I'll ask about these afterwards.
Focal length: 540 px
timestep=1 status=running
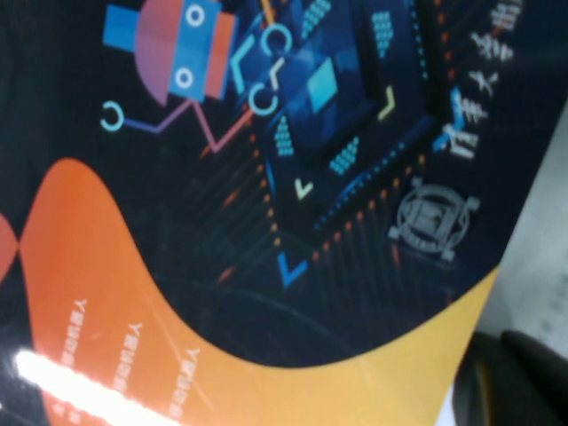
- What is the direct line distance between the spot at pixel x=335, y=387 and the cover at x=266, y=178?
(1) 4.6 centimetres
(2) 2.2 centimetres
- (1) 4.6 centimetres
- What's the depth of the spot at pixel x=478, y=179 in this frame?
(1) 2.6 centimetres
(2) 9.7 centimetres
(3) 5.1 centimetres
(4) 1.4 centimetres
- (2) 9.7 centimetres
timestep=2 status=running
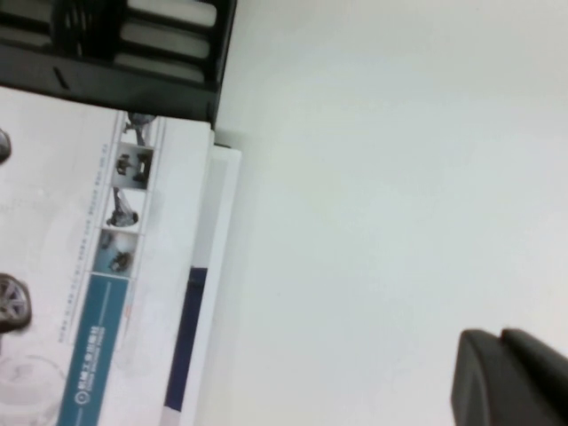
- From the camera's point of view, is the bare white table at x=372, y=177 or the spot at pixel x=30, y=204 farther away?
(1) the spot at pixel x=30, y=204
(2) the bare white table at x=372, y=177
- (2) the bare white table at x=372, y=177
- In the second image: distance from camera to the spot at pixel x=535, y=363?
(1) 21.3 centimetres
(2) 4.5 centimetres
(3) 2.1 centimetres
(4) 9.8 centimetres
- (4) 9.8 centimetres
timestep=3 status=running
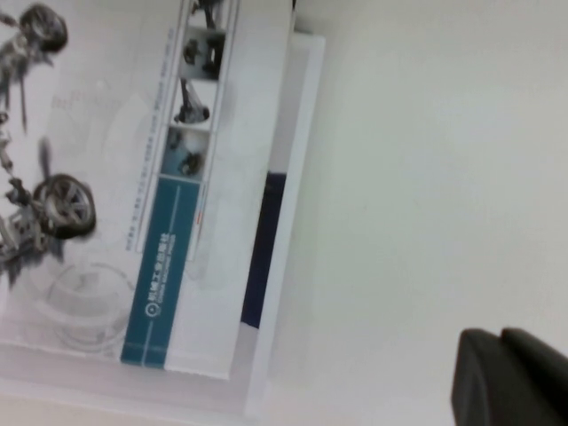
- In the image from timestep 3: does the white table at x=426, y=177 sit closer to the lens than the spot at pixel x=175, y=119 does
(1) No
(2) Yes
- (1) No
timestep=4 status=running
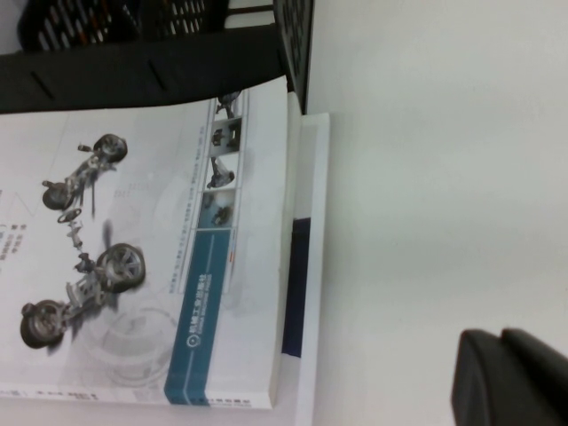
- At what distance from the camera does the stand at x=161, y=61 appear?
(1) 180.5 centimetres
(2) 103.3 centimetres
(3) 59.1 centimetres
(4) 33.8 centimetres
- (4) 33.8 centimetres
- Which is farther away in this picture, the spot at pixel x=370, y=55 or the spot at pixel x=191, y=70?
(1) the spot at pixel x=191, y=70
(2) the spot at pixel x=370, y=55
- (2) the spot at pixel x=370, y=55
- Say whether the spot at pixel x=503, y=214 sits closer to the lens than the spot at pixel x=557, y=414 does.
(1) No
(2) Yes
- (1) No
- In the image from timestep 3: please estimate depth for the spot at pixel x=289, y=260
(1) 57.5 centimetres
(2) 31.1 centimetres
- (2) 31.1 centimetres
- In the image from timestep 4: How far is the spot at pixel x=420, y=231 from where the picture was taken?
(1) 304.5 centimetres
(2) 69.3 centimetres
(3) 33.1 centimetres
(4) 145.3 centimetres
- (3) 33.1 centimetres
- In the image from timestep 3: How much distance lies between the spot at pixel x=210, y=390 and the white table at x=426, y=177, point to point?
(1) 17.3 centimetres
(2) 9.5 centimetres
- (1) 17.3 centimetres
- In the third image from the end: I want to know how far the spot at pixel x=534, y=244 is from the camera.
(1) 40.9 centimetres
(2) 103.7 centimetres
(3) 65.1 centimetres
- (1) 40.9 centimetres
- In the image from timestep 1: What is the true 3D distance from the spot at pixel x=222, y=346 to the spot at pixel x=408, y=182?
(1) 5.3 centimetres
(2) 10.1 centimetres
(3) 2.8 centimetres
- (1) 5.3 centimetres
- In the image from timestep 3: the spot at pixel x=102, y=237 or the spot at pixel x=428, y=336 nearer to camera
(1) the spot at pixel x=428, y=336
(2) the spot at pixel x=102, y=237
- (2) the spot at pixel x=102, y=237
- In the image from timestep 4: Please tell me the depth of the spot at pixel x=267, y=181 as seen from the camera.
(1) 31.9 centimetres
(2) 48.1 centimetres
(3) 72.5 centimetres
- (1) 31.9 centimetres
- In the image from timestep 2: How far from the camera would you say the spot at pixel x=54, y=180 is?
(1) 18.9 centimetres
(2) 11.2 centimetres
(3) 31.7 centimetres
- (3) 31.7 centimetres
